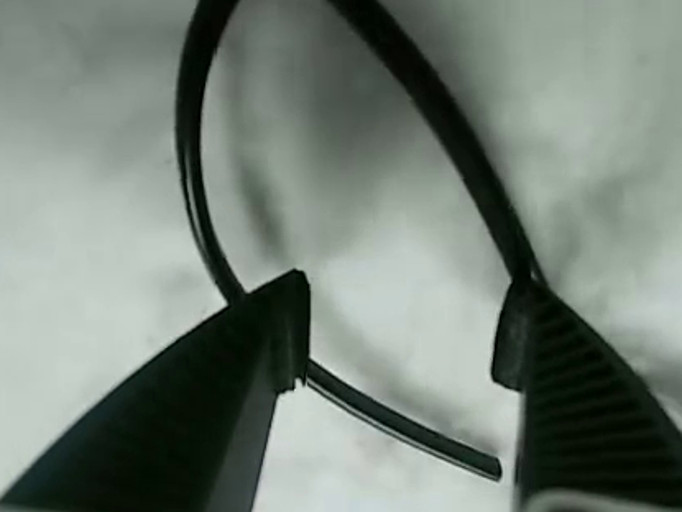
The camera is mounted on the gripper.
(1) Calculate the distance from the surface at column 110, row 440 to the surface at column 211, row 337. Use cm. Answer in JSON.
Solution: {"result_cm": 2.3}
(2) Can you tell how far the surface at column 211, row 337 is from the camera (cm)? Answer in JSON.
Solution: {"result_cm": 11.2}
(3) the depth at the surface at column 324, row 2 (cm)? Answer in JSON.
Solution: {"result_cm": 10.5}
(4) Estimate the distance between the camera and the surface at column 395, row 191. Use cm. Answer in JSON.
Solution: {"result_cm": 12.0}
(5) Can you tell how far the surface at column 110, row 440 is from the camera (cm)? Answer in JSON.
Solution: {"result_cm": 9.2}
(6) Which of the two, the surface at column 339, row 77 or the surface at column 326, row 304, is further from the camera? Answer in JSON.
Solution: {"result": "surface at column 326, row 304"}
